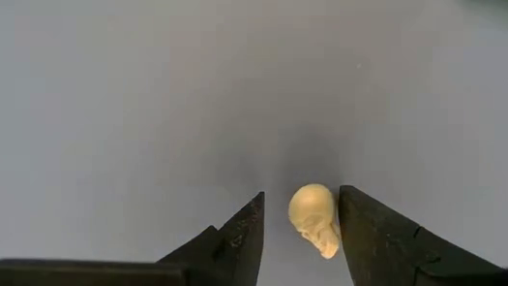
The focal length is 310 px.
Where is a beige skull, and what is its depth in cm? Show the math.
Location: (313, 206)
Endpoints: (308, 185), (316, 246)
Size in pixels = √((316 − 308)² + (246 − 185)²) = 62 px
True size ≈ 2.0 cm
Distance from the camera = focal length × true size / size in pixels = 310 × 2.0 / 62 = 10.0 cm
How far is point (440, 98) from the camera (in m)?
0.110
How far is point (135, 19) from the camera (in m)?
0.108
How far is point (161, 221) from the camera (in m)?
0.114
